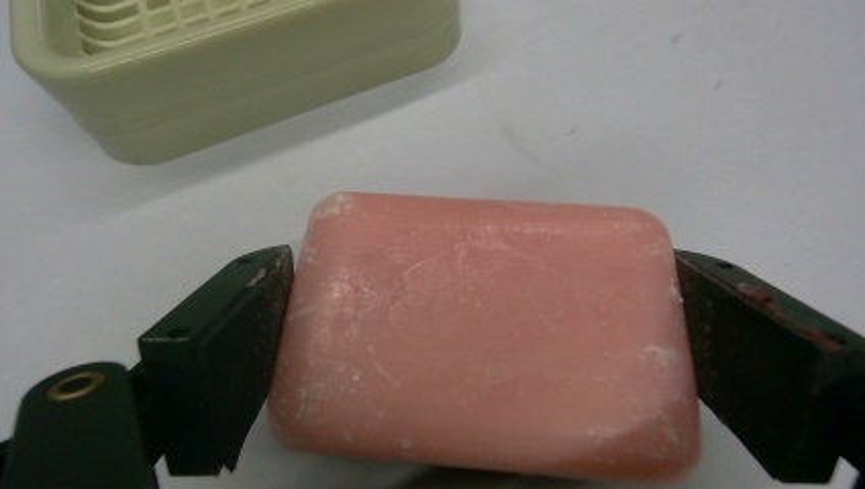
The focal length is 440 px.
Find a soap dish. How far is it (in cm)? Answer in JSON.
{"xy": [172, 74], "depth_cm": 11.3}
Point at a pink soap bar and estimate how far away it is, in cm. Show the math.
Pixel: (484, 351)
Opposite edges: (286, 320), (689, 349)
Span in pixels = sqrt((689 - 286)**2 + (349 - 320)**2) = 404 px
True span ~ 6.8 cm
Depth = focal length * true span / span in pixels = 440 * 6.8 / 404 = 7.4 cm
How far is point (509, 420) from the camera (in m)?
0.067
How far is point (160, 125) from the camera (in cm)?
12.4
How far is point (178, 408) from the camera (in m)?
0.063
